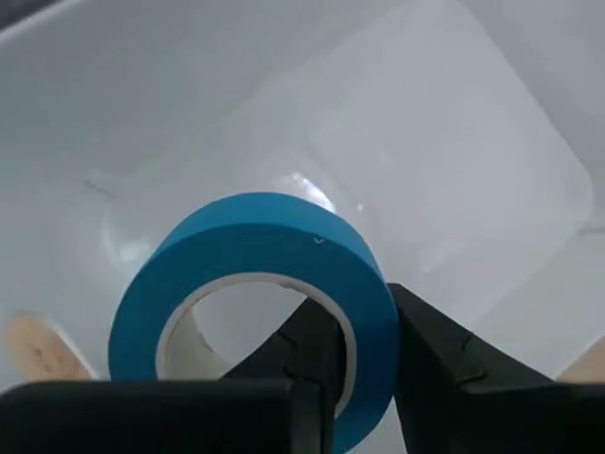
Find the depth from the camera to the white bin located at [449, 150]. Somewhere near 0.164 m.
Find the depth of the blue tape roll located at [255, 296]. Somewhere near 0.154 m.
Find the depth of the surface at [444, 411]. Somewhere near 0.062 m.
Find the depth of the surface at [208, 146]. Somewhere near 0.159 m.
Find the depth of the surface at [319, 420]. Somewhere near 0.062 m.
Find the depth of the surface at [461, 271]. Somewhere near 0.159 m.
